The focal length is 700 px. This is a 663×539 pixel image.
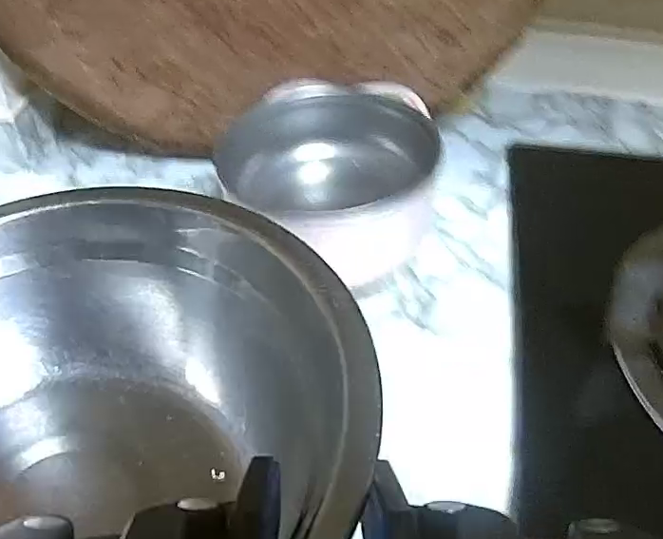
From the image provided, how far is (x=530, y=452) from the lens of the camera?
1.045ft

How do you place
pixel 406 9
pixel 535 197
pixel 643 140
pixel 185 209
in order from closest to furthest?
pixel 185 209
pixel 406 9
pixel 535 197
pixel 643 140

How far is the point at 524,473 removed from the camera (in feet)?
1.018

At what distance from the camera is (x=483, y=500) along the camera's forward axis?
0.307m

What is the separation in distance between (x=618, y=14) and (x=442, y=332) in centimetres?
31.5

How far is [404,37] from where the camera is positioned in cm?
42.1

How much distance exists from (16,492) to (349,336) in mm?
110

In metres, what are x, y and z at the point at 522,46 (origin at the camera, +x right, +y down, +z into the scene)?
(0.153, -0.180, 0.534)

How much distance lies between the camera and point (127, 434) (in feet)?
0.637

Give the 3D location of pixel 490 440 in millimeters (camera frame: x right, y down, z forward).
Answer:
(77, 82, 330)

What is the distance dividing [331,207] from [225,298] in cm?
23.8

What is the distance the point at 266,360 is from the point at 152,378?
4.2cm

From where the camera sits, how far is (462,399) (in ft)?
1.145

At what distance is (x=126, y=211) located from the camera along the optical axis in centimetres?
20.1

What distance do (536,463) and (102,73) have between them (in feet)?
1.174

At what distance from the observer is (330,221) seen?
336 mm

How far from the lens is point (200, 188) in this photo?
48.4 centimetres

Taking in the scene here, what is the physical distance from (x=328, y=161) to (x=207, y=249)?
0.248m

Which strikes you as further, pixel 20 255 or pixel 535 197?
pixel 535 197

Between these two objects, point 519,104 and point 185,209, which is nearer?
point 185,209

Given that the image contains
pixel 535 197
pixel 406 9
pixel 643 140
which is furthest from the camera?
pixel 643 140

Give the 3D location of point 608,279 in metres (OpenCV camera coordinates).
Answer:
(0.162, 0.005, 0.392)

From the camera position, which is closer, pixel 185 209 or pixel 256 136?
pixel 185 209
